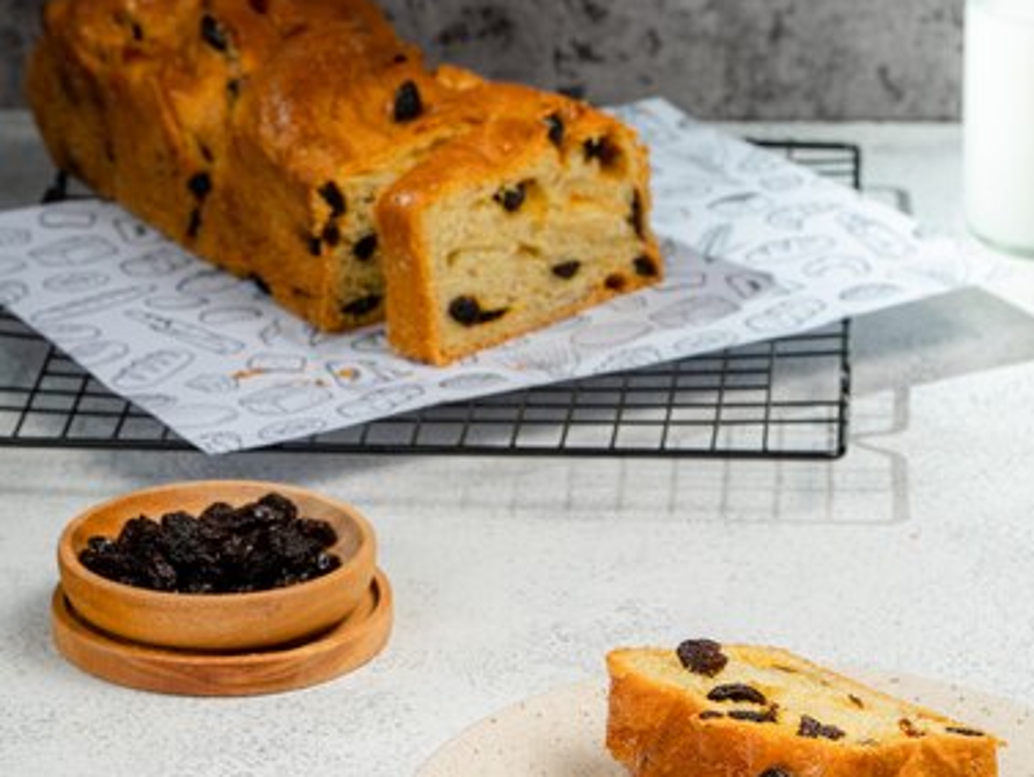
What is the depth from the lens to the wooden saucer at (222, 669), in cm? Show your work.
Edges: (53, 643), (393, 622)
Real size across the line of sight ≈ 9.1 cm
Size in the image = √((393 - 53)² + (643 - 622)²) = 341 px
Focal length ≈ 4160 px
Distance = focal length · real size / size in the image = 4160 · 9.1 / 341 = 111.0 cm
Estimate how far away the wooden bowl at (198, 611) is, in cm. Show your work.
Edges: (57, 567), (378, 567)
Real size across the line of sight ≈ 8.5 cm
Size in the image = 378 - 57 = 321 px
Distance = focal length · real size / size in the image = 4160 · 8.5 / 321 = 110.2 cm
